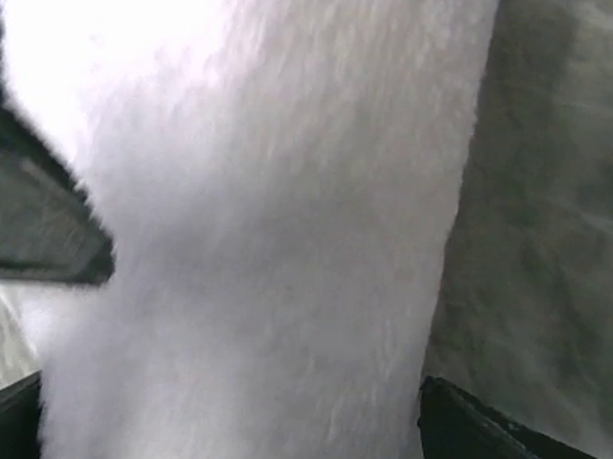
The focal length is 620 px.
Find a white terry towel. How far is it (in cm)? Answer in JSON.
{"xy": [256, 99], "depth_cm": 9.6}
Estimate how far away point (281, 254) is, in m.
0.11
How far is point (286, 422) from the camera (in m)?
0.12
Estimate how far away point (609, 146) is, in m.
0.12
